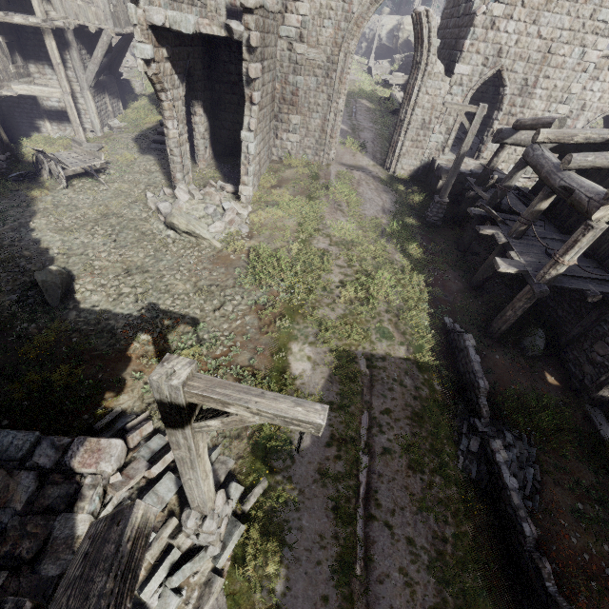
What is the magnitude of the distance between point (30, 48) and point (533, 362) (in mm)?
27375

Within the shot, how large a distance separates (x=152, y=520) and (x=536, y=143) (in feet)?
43.8

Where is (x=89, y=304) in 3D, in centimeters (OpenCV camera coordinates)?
(-638, 1, 905)

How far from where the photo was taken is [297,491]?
617 centimetres

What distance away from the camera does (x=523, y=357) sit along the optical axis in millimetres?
9484

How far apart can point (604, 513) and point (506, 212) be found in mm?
9619

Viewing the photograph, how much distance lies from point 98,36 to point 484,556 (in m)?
30.5

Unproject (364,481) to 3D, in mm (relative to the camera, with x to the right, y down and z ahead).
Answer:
(1291, 3772, 6508)

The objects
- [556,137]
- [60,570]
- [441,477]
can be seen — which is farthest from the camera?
[556,137]

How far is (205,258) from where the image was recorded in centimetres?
1097

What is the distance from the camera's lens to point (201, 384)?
266cm

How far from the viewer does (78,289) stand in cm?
941

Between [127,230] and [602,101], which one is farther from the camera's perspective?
[602,101]

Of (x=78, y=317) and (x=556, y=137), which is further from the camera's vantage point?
(x=556, y=137)

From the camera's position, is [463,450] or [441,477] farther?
[463,450]

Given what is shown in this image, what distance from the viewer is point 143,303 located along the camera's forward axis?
9273 mm

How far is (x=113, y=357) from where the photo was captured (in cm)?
793

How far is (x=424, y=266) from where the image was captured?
12125mm

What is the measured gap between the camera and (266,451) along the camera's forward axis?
22.0ft

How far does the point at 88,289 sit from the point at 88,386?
142 inches

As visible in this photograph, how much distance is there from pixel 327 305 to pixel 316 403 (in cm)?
730

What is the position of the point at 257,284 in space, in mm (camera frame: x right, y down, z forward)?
(-1590, -659, 10281)

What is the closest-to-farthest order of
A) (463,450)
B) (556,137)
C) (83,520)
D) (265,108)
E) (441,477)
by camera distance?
(83,520)
(441,477)
(463,450)
(556,137)
(265,108)
